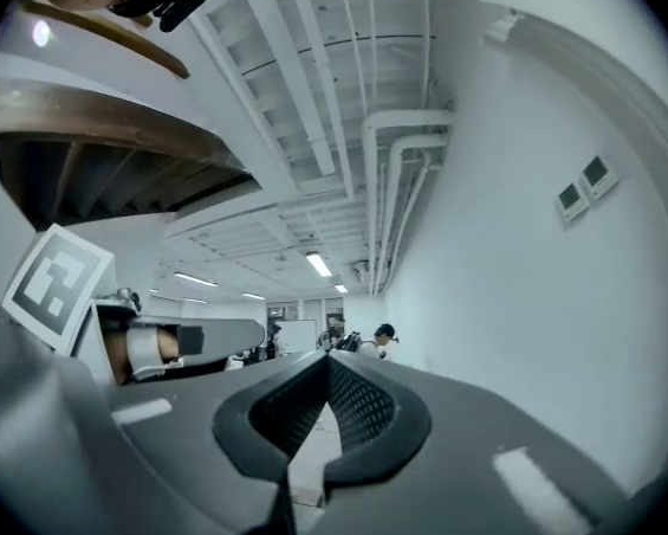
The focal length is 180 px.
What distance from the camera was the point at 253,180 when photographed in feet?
4.407

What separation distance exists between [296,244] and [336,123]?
6.233 ft

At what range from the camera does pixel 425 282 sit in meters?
1.635

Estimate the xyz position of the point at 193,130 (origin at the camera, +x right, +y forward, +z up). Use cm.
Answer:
(-67.8, 59.1, 66.2)

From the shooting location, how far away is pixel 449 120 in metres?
0.674

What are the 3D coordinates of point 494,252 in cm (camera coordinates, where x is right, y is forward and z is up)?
(70.7, 63.1, 6.3)

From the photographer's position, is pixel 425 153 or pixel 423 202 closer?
pixel 425 153

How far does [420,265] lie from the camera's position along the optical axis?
1.735 metres

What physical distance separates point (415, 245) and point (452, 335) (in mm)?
1022

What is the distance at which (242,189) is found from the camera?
1342 millimetres

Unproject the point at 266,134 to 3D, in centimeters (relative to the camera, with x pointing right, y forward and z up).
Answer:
(-39.2, 86.1, 78.2)

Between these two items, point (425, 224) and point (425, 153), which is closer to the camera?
point (425, 153)

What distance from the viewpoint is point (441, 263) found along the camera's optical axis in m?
1.226

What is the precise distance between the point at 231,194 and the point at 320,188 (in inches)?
31.36

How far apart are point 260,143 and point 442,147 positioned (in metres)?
1.115

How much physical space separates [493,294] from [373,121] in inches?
39.25

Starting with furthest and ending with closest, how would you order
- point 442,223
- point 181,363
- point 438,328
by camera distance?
point 438,328 > point 442,223 > point 181,363

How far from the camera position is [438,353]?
134.3 centimetres

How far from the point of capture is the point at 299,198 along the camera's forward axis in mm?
1430

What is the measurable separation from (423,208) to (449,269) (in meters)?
0.615

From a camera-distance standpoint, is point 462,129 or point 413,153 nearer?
point 462,129

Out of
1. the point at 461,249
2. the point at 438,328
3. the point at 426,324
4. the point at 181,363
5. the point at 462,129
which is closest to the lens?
the point at 181,363

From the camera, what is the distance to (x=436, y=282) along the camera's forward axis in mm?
1347
